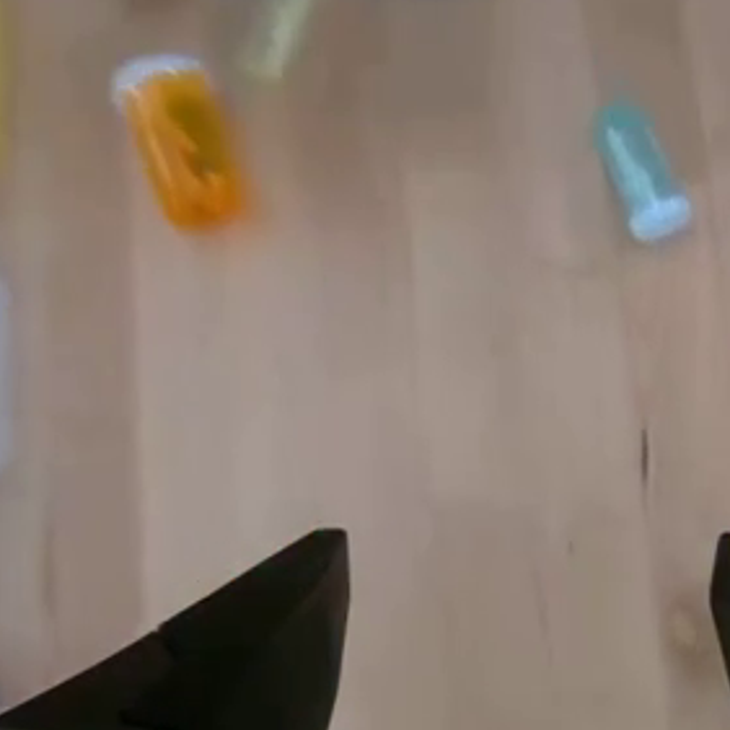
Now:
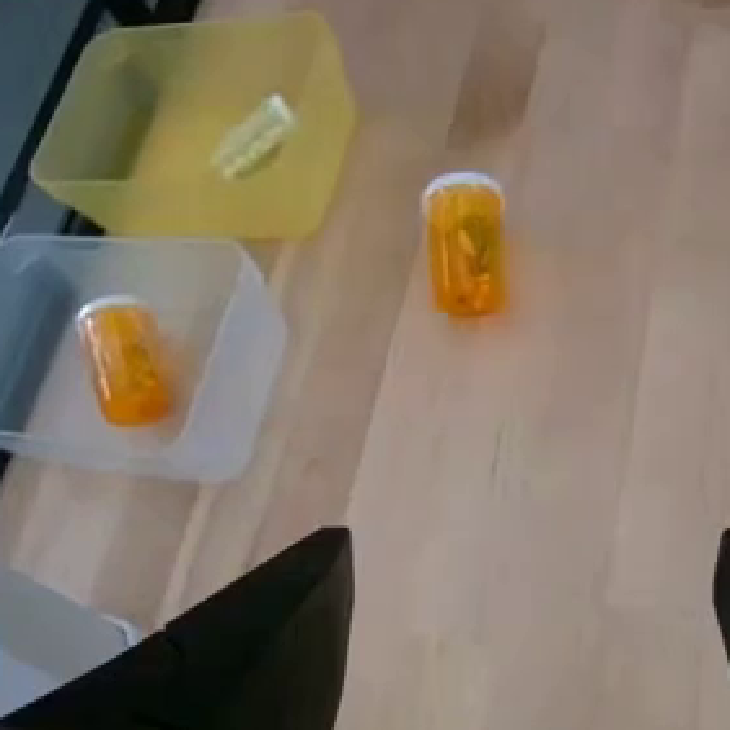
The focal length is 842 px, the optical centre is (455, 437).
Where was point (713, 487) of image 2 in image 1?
[511, 358]
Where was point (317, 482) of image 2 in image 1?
[96, 445]
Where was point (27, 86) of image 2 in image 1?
out of view
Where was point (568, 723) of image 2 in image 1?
[426, 623]
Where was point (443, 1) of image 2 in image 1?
out of view
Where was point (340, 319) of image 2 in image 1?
[62, 256]
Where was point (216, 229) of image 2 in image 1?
out of view
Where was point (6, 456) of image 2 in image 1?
out of view
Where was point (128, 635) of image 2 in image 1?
out of view
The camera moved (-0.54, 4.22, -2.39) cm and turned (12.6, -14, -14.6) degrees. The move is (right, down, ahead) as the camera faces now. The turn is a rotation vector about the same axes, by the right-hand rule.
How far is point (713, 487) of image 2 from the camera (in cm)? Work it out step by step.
Same point in image 1: (511, 358)
Lens distortion: small
With the camera's turn undone = (511, 358) rotated by (-12.6, 14, 14.6) degrees = (720, 589)
Parallax in y = 589 − 487 = 102 px
Pixels from centre = 589 − 437 = 152 px
Depth = (focal length × move down − pixels from centre × move ahead) ÷ parallax = (842 × 4.22 − 152 × (-2.39)) ÷ 102 = (3553.24 − (-363.28)) ÷ 102 = 3916.52 ÷ 102 = 38.4 cm
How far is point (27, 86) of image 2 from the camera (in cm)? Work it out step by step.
Same point in image 1: out of view, so can't triangulate
Depth by eye ≈ 226.2 cm
